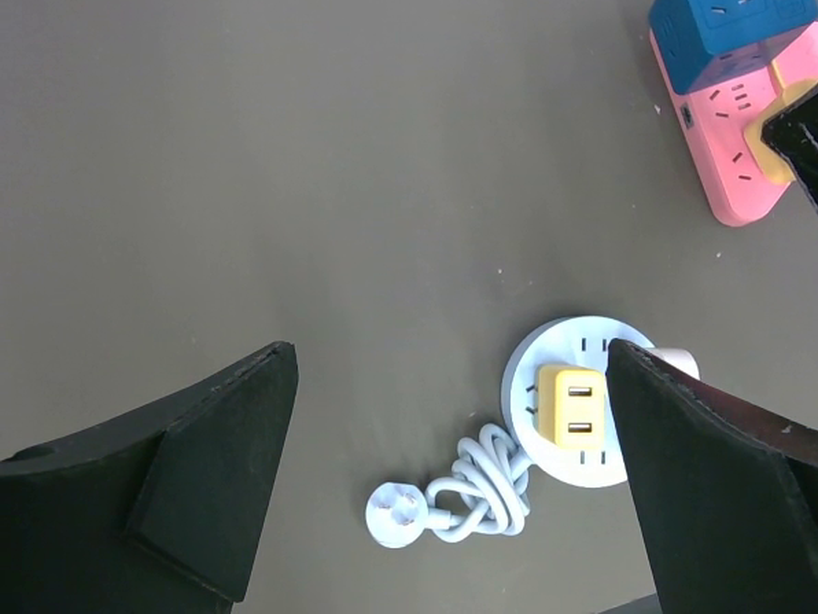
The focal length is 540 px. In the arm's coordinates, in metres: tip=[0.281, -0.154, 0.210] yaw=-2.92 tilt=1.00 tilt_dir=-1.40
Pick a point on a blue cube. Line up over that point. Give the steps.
Blue cube: pixel (728, 13)
Where the gripper would land: (430, 354)
Offset right in the image ≈ 0.152 m
Offset up in the image ≈ 0.177 m
Image right, in the arm's axes = (cos(yaw), sin(yaw)) = (cos(-2.92), sin(-2.92)) = (-0.976, -0.220)
Image up, in the arm's axes = (-sin(yaw), cos(yaw)) = (0.220, -0.976)
Move = offset right × image right + offset up × image up = 0.152 × (-0.976, -0.220) + 0.177 × (0.220, -0.976) = (-0.109, -0.206) m
New position = tip + move = (0.281, -0.154) + (-0.109, -0.206) = (0.172, -0.360) m
Length of the move = √((-0.109)² + (-0.206)²) = 0.233 m
Already lined up (within 0.02 m)? 0.233 ≥ 0.02, so no
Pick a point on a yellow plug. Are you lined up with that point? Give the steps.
Yellow plug: pixel (571, 393)
Where the gripper would land: (430, 354)
Offset right in the image ≈ 0.069 m
Offset up in the image ≈ -0.020 m
Image right, in the arm's axes = (cos(yaw), sin(yaw)) = (cos(-2.92), sin(-2.92)) = (-0.976, -0.220)
Image up, in the arm's axes = (-sin(yaw), cos(yaw)) = (0.220, -0.976)
Move = offset right × image right + offset up × image up = 0.069 × (-0.976, -0.220) + (-0.020) × (0.220, -0.976) = (-0.072, 0.004) m
New position = tip + move = (0.281, -0.154) + (-0.072, 0.004) = (0.209, -0.150) m
Length of the move = √((-0.072)² + 0.004²) = 0.072 m
Lined up (within 0.02 m)? 0.072 ≥ 0.02, so no
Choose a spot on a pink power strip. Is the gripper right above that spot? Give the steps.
Pink power strip: pixel (715, 116)
Where the gripper would land: (430, 354)
Offset right in the image ≈ 0.176 m
Offset up in the image ≈ 0.148 m
Image right, in the arm's axes = (cos(yaw), sin(yaw)) = (cos(-2.92), sin(-2.92)) = (-0.976, -0.220)
Image up, in the arm's axes = (-sin(yaw), cos(yaw)) = (0.220, -0.976)
Move = offset right × image right + offset up × image up = 0.176 × (-0.976, -0.220) + 0.148 × (0.220, -0.976) = (-0.139, -0.183) m
New position = tip + move = (0.281, -0.154) + (-0.139, -0.183) = (0.142, -0.337) m
Length of the move = √((-0.139)² + (-0.183)²) = 0.230 m
Lined up (within 0.02 m)? 0.230 ≥ 0.02, so no
